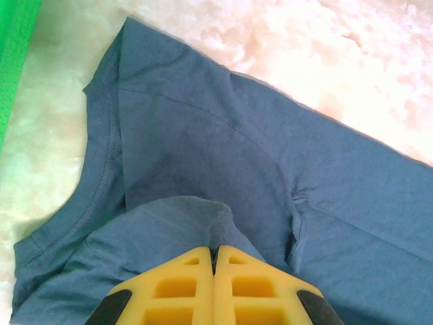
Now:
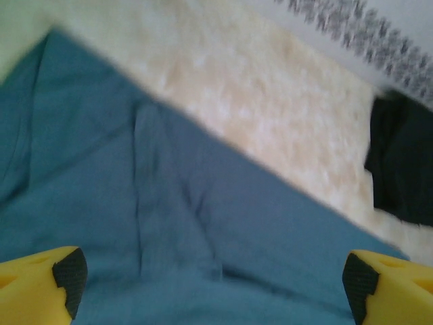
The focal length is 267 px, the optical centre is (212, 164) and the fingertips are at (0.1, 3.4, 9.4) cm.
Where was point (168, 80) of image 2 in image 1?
[245, 53]
